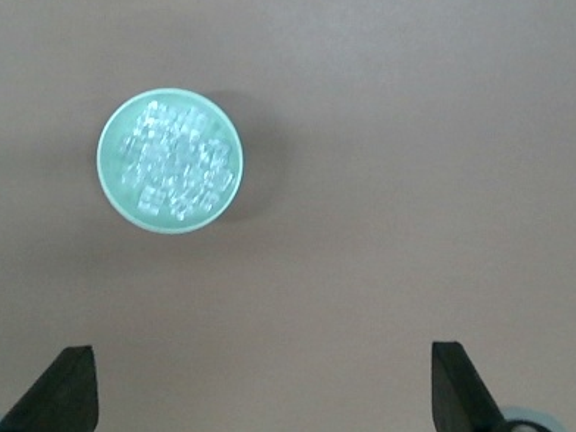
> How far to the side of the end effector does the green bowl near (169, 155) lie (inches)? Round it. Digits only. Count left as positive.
4
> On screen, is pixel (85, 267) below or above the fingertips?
above
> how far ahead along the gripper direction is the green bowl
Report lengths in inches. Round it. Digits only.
16
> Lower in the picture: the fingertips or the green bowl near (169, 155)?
the fingertips
